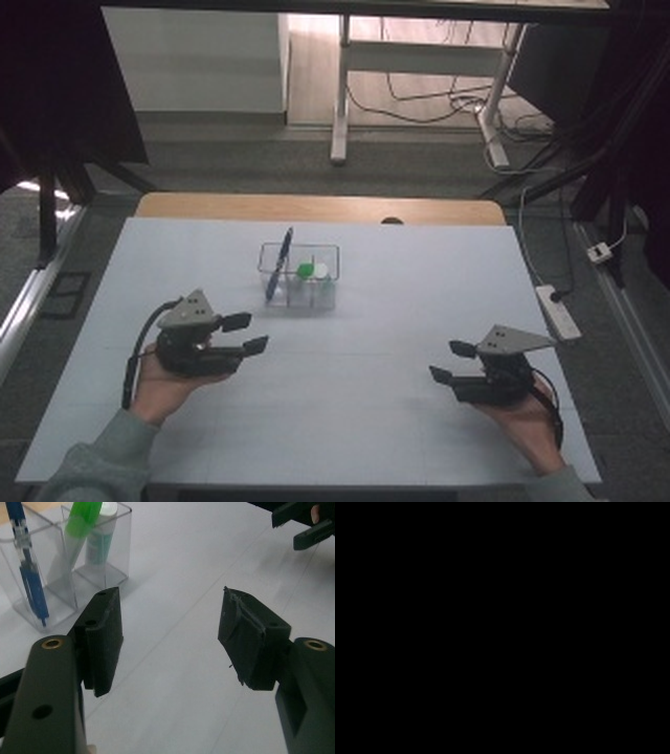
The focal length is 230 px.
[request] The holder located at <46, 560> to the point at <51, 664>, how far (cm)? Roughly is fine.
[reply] 14 cm.
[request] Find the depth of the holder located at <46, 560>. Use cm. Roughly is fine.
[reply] 17 cm.
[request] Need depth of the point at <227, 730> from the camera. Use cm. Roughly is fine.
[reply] 19 cm.
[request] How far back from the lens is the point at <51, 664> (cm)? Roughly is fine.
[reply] 7 cm.
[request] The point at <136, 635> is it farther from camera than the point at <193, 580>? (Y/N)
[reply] N.
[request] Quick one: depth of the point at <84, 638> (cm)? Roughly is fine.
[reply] 8 cm.
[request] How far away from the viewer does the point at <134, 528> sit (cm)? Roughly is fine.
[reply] 36 cm.
